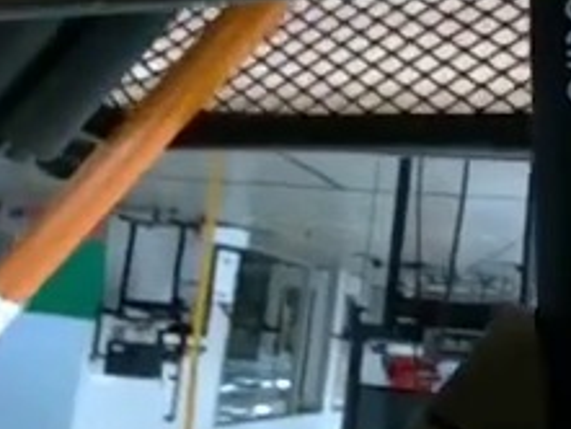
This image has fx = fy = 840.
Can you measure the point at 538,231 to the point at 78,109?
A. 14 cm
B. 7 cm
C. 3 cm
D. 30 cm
B.
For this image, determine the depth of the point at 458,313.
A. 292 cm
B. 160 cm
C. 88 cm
A.
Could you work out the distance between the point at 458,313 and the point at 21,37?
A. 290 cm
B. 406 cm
A.
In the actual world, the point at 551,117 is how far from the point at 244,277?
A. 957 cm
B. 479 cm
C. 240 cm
B.
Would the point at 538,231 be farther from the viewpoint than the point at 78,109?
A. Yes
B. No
B.
